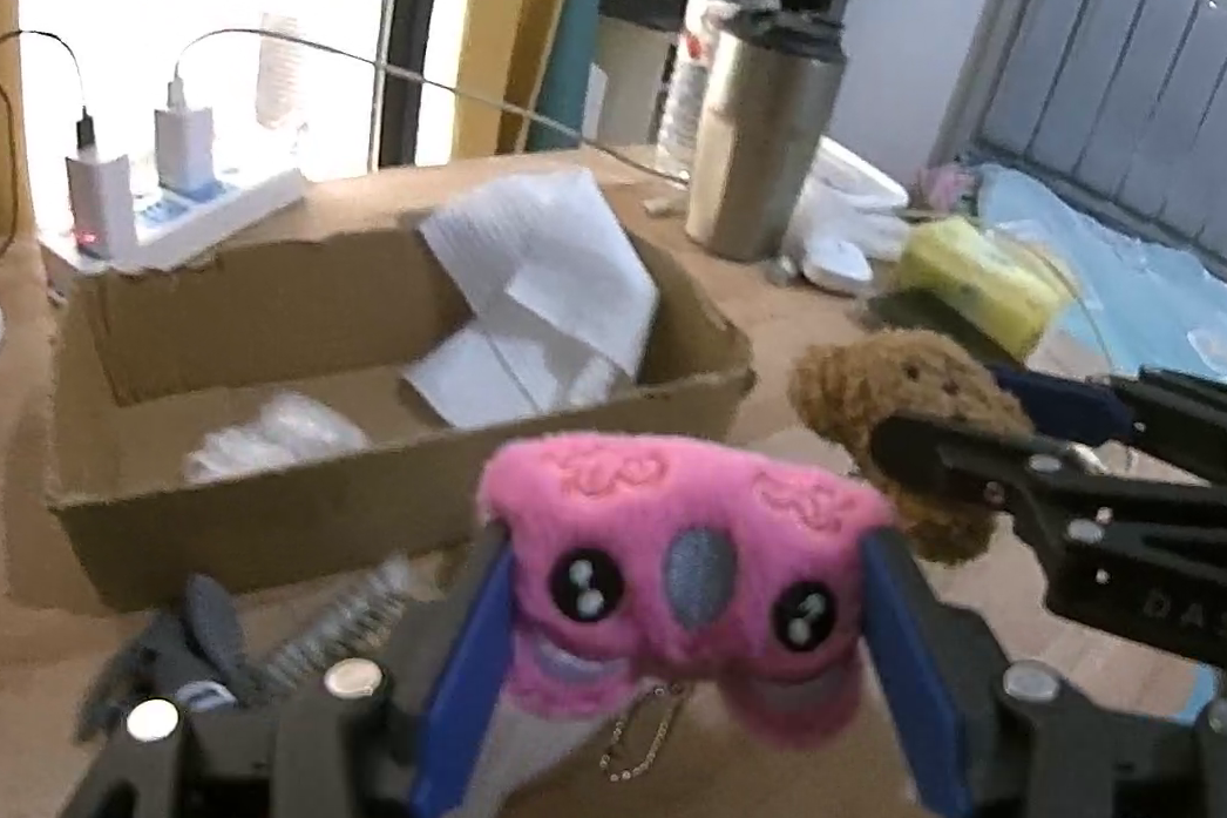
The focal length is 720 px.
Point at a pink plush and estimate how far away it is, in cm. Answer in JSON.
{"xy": [662, 555], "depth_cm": 10.9}
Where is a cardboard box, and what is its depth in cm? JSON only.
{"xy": [160, 359], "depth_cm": 25.1}
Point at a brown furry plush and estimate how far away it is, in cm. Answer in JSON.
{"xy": [844, 391], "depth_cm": 19.5}
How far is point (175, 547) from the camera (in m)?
0.177
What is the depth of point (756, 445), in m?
0.347
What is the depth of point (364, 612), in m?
0.187
